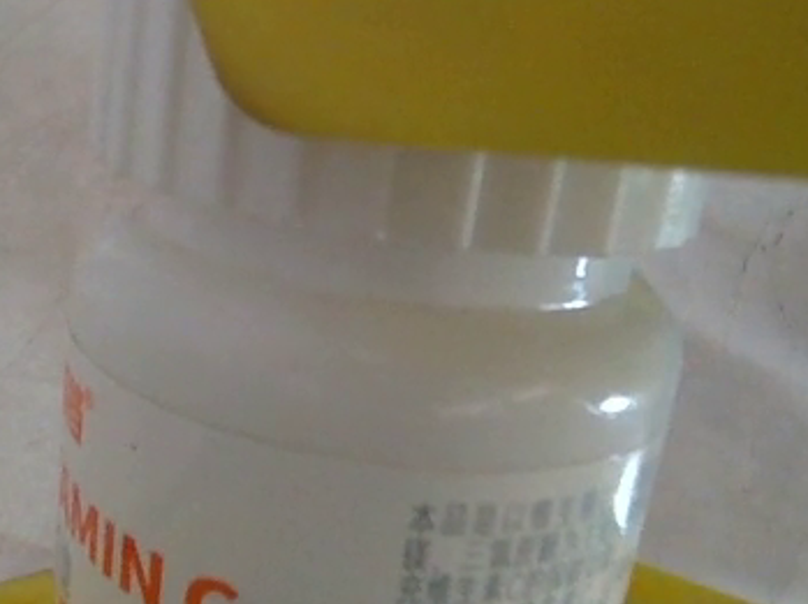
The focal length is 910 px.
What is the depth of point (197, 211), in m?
0.062
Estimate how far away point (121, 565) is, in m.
0.063
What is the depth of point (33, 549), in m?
0.302
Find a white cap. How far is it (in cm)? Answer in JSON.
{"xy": [170, 133], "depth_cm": 6.0}
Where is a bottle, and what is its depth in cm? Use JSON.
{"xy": [371, 376], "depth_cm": 5.6}
